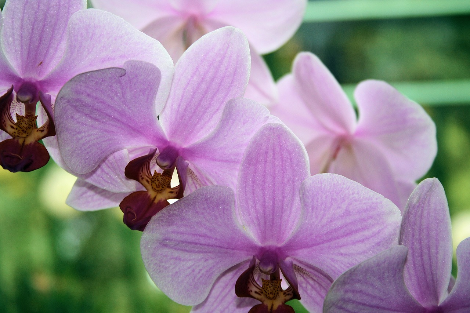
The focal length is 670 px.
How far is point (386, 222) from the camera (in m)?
0.21
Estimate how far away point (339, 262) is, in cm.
21.7
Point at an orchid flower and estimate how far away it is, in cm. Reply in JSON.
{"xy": [159, 128], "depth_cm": 22.4}
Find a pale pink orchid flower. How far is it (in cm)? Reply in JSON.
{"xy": [353, 138], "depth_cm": 29.7}
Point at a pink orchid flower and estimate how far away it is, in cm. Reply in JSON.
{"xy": [266, 232], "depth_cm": 22.0}
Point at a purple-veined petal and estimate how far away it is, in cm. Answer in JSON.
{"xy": [109, 50], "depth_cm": 21.5}
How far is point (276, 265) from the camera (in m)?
0.22
